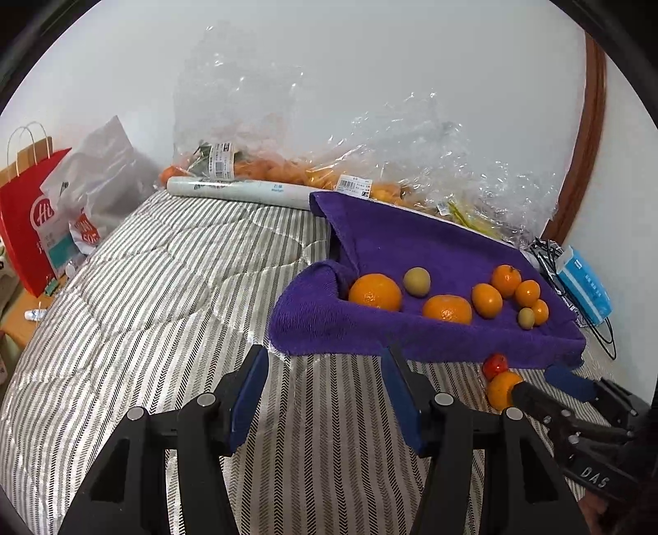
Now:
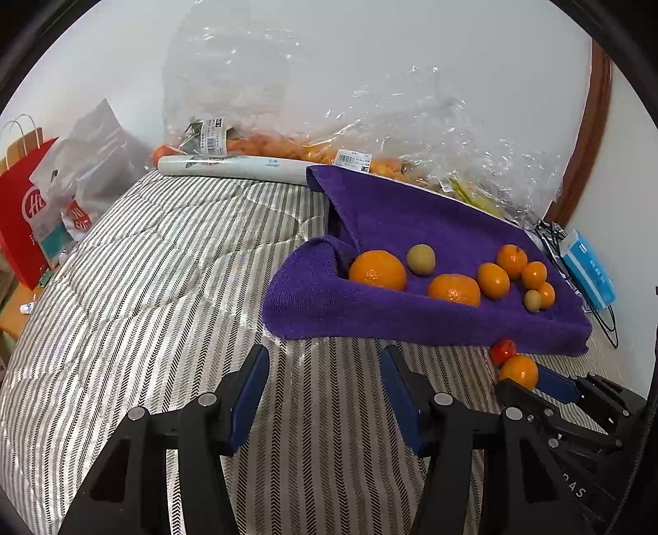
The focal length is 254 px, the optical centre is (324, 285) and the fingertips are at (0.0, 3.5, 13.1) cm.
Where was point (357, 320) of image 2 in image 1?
[356, 338]
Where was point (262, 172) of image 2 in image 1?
[268, 196]
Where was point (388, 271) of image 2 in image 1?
[385, 293]
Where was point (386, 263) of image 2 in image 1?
[383, 285]
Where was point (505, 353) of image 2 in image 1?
[497, 368]
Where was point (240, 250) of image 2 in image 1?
[247, 271]
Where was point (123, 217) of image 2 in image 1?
[134, 234]
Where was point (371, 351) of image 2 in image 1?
[369, 367]
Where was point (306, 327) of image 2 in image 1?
[308, 344]
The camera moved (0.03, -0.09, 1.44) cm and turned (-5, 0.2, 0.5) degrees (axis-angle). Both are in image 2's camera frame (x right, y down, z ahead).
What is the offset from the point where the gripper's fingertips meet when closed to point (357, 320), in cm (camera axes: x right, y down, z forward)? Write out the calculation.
Match in image 1: (356, 338)
Lens distortion: small
Corrected for the turn = (356, 338) rotated by (5, -0.2, -0.5) degrees = (355, 315)
Parallax in y = 315 − 320 = -5 px, too small to triangulate
Estimated depth ≈ 15.4 cm
Right of the camera = (x − centre x) × depth ÷ focal length = (357 − 324) × 15.4 ÷ 254 = 2.0 cm
Down from the camera = (y − centre y) × depth ÷ focal length = (320 − 285) × 15.4 ÷ 254 = 2.1 cm
From the fingertips = (right, down, depth) − fingertips = (2.0, 2.1, 15.4) − (0.0, 3.5, 13.1) = (2.0, -1.4, 2.3) cm
If I closed now, would that point be between the fingertips? no
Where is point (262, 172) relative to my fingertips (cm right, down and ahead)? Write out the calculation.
Match in image 1: (268, 196)
Lens distortion: small
Corrected for the turn = (268, 196) rotated by (5, -0.2, -0.5) degrees = (264, 171)
Parallax in x = 264 − 262 = 2 px, too small to triangulate
Estimated depth ≈ 29.5 cm
Right of the camera ≈ -7.9 cm
Down from the camera ≈ -14.5 cm
From the fingertips = (right, down, depth) − fingertips = (-7.9, -14.5, 29.5) − (0.0, 3.5, 13.1) = (-7.9, -18.0, 16.4) cm
If I closed now, would that point be between the fingertips? no
